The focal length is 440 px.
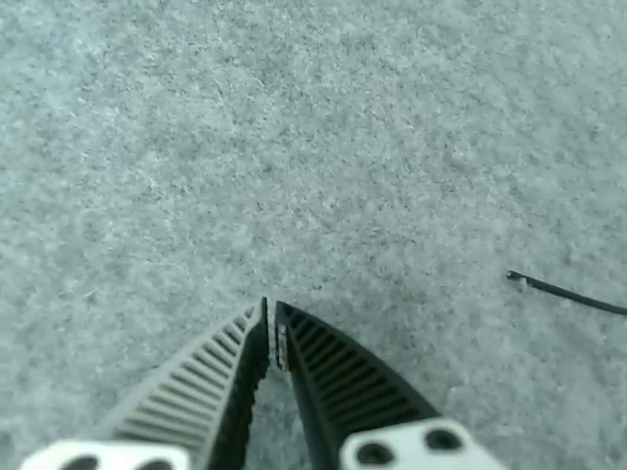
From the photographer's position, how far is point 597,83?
24.5 centimetres

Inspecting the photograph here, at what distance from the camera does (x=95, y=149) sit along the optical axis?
0.15 metres

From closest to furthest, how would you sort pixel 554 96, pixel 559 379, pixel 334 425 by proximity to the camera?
pixel 334 425 < pixel 559 379 < pixel 554 96

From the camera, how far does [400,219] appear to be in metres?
0.18

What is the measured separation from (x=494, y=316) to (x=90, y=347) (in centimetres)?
15.2

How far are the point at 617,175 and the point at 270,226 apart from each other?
0.619ft

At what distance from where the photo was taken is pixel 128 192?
0.503 feet

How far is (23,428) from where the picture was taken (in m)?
0.13

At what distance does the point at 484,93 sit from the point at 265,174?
121mm

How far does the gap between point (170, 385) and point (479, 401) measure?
0.13 m

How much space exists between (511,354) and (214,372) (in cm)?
13.7

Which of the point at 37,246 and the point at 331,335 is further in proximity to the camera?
the point at 37,246

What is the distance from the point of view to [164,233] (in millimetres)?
153

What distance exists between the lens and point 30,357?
132 millimetres

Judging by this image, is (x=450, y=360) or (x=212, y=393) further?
(x=450, y=360)

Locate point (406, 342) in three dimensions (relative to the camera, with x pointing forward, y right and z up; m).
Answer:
(0.170, 0.036, -0.041)

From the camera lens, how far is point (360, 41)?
0.661 ft

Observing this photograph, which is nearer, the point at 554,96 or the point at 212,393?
the point at 212,393

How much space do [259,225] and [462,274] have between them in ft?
0.29

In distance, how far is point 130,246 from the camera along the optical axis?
0.15 metres

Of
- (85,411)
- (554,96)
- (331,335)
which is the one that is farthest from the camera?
(554,96)

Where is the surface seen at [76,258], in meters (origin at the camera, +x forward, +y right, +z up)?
(0.143, -0.076, -0.007)

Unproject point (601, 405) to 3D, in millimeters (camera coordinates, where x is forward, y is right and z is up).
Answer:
(190, 125, -73)
